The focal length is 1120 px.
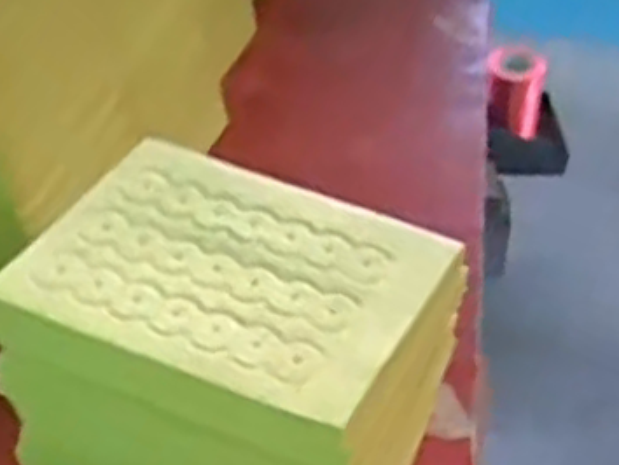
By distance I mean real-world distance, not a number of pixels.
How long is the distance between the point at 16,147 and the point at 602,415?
1.31 metres

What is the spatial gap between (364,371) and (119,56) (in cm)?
29.9

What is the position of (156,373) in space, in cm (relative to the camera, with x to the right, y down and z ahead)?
(-5.8, 5.4, 43.4)

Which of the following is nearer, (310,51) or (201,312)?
(201,312)

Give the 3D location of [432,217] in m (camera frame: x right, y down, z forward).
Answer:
(0.090, -0.011, 0.820)

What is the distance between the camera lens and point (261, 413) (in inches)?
16.50

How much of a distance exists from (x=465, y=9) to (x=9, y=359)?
0.57 meters

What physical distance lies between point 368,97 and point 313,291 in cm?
40.5

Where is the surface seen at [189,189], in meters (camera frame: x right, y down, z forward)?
(-0.052, -0.018, 0.508)

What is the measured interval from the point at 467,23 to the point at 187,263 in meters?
0.51

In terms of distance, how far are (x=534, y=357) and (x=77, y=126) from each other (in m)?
1.26

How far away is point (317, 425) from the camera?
40.9 centimetres

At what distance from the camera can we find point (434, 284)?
463mm

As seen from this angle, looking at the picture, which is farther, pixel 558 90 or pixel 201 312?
pixel 558 90

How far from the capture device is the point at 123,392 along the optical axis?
44.9 cm

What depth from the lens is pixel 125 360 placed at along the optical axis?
43.8 centimetres

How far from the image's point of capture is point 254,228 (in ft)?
1.60

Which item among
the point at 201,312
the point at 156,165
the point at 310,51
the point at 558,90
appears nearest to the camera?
the point at 201,312

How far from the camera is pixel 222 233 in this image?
0.49 meters

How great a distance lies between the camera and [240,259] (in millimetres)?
474

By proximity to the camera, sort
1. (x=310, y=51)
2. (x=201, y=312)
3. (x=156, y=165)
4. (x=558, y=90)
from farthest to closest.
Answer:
(x=558, y=90) → (x=310, y=51) → (x=156, y=165) → (x=201, y=312)

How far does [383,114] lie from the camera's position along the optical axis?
83.3 centimetres

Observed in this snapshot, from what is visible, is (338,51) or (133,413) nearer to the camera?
(133,413)
